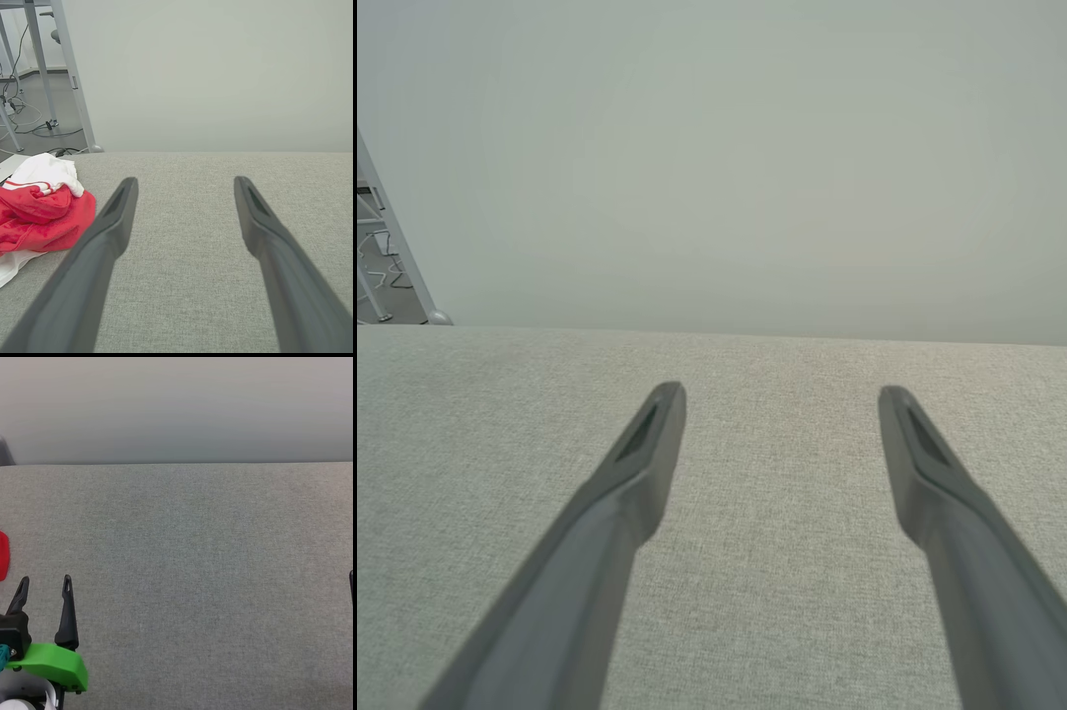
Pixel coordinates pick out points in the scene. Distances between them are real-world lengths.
How far are the spot at (826, 238) and the spot at (626, 365) from each other? Don't use digits.

Three hundred twenty-one millimetres

How far from the camera would you say the spot at (789, 180) is? Don't use digits.

Five hundred eighty-three millimetres

In three-dimensional space, how far apart are the spot at (978, 571) and the spot at (789, 180)? Don't use digits.

Five hundred seventy-nine millimetres

